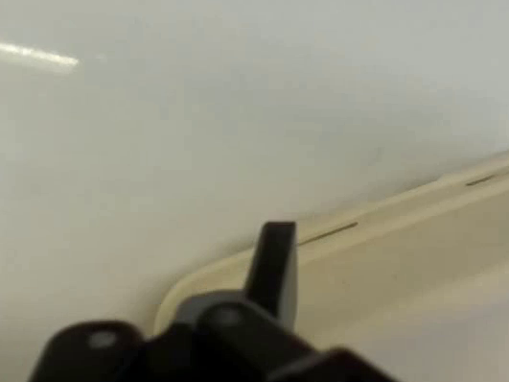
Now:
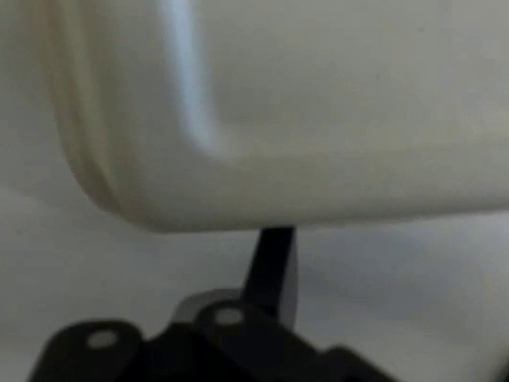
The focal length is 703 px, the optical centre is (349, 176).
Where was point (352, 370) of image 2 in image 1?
on the gripper
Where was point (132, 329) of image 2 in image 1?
on the gripper
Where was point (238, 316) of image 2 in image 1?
on the gripper
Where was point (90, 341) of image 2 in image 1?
on the gripper
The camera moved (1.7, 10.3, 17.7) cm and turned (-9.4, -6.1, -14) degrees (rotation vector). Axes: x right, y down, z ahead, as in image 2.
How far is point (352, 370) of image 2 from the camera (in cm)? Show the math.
Same point in image 1: it moves with the camera, so can't triangulate
Depth by eye ≈ 9.4 cm
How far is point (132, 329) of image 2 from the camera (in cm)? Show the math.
Same point in image 1: it moves with the camera, so can't triangulate
Depth by eye ≈ 11.1 cm
